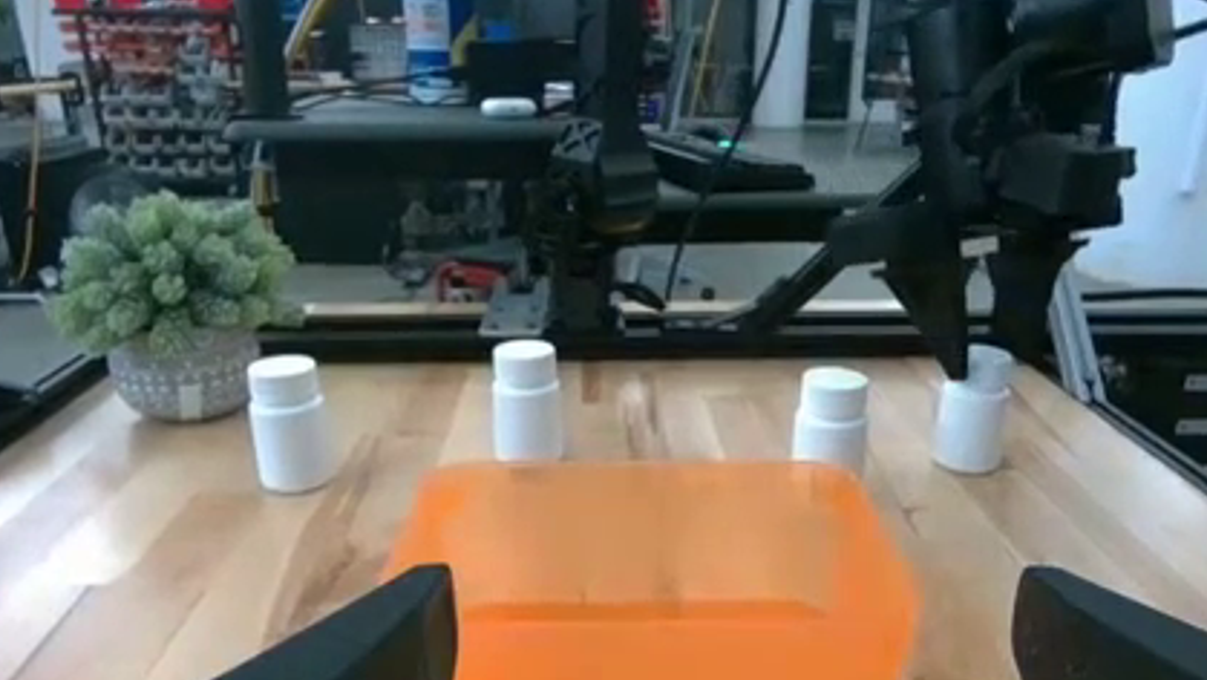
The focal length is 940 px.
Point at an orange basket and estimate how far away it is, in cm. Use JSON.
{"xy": [689, 595], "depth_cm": 45.0}
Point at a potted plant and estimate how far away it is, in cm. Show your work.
Position in the image: (165, 303)
Edge pixels: (110, 362), (260, 219)
Apparent size = sqrt((260 - 110)**2 + (362 - 219)**2) = 207 px
Real size ~ 14.0 cm
Depth = focal length * real size / apparent size = 940 * 14.0 / 207 = 63.6 cm
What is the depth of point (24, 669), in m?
0.41
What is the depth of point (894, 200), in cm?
54.1
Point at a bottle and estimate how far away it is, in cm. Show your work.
Position in the image: (292, 439)
Edge pixels: (279, 356), (302, 492)
Apparent size = sqrt((302 - 279)**2 + (492 - 356)**2) = 138 px
Real size ~ 8.2 cm
Depth = focal length * real size / apparent size = 940 * 8.2 / 138 = 55.9 cm
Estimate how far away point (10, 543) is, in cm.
49.8
